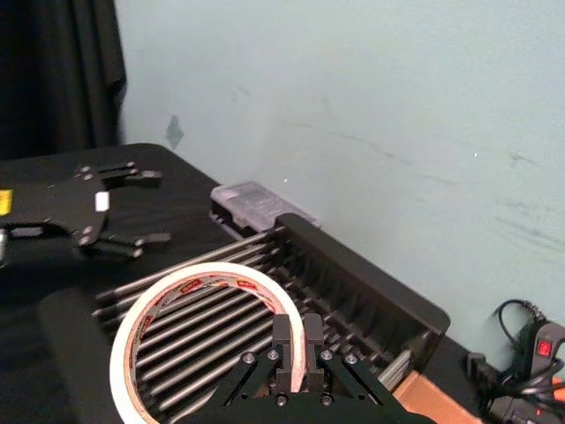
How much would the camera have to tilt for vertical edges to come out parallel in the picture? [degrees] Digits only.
29
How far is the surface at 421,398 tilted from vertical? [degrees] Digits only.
0
